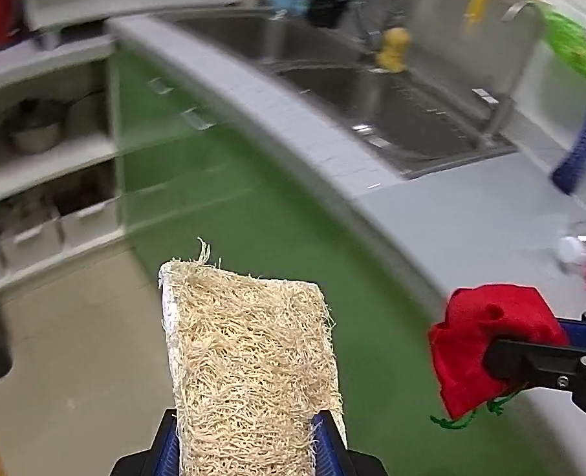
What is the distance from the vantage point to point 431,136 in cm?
71.4

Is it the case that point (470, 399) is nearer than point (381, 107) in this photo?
Yes

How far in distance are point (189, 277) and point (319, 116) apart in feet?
1.457

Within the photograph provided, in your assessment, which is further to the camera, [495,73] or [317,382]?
[495,73]

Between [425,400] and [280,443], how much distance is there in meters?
0.352

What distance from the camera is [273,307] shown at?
5.08 inches

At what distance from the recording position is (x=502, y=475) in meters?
0.314

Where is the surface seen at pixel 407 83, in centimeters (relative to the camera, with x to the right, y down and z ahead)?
(23.7, -32.6, 75.9)

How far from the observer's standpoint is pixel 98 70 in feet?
3.598

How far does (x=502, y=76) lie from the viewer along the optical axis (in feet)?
2.294

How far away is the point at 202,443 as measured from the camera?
9.1 centimetres

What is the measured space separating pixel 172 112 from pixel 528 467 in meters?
0.736

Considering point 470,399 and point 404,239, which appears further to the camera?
point 404,239

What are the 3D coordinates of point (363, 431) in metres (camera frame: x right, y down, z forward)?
(0.107, 0.271, 0.515)

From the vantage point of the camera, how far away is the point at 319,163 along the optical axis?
43.0 cm

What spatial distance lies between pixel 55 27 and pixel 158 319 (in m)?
0.906

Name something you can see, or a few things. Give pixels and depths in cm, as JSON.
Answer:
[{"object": "cabinet fronts", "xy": [179, 145], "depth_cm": 70.4}, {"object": "loofah sponge", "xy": [251, 398], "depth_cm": 10.4}]

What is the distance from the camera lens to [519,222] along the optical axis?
1.537 feet
